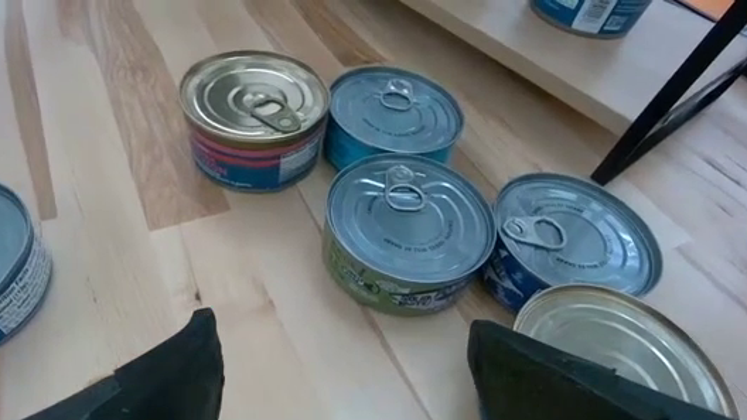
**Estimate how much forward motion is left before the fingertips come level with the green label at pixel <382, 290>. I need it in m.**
About 0.100m

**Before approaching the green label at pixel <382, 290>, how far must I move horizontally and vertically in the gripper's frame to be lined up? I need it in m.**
Right: 0.022m / down: 0.034m

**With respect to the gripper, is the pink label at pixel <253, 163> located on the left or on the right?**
Left

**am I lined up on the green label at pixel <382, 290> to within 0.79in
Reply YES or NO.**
NO

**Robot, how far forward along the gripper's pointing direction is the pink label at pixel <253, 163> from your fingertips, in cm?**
About 15.6cm

